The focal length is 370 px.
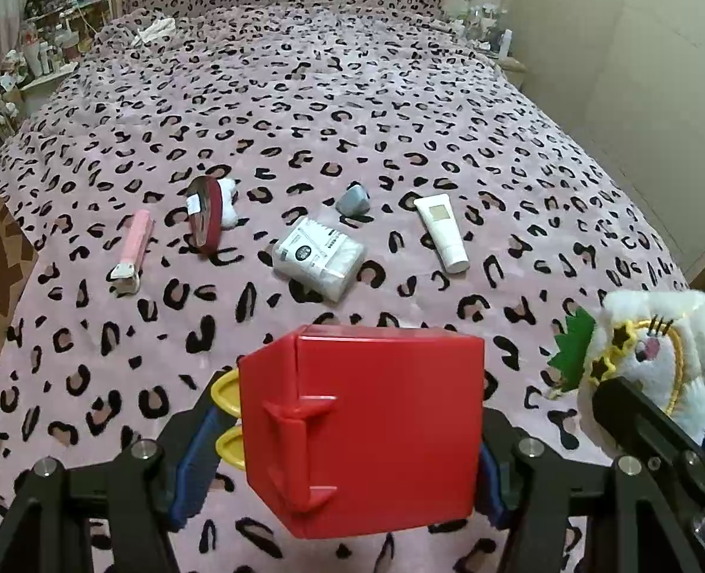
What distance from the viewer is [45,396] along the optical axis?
0.267 meters

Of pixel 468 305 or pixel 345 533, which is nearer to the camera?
pixel 345 533

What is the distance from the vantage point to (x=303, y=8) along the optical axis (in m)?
1.155

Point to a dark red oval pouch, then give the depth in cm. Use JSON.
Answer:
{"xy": [204, 222], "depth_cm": 37.9}

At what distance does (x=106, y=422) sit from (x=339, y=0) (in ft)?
5.558

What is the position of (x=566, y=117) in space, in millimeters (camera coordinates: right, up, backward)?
(948, 734, -1279)

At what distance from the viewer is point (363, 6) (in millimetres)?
1243

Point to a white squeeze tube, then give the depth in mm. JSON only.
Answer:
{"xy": [442, 232], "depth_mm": 409}

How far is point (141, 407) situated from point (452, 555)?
0.305m

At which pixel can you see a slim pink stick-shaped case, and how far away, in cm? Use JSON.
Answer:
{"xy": [133, 251], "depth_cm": 35.3}

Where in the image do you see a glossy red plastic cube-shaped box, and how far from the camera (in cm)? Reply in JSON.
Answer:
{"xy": [365, 426], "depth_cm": 7.5}

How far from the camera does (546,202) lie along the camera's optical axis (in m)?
0.492

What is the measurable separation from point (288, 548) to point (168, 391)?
176mm

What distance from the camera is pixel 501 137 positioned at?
61.8cm

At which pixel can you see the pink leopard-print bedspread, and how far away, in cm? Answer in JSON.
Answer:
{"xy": [289, 103], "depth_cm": 60.7}

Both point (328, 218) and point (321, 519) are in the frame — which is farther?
point (328, 218)

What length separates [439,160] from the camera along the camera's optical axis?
0.525 metres

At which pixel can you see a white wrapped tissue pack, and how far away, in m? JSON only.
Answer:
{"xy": [318, 257], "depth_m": 0.351}

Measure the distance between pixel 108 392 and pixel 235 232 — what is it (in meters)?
0.228

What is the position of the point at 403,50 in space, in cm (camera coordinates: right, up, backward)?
(15.6, 69.1, -90.5)

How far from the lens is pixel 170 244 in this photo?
38.6cm

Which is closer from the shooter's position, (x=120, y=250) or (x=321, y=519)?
(x=321, y=519)

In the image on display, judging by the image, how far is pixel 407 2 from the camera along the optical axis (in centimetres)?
128.9
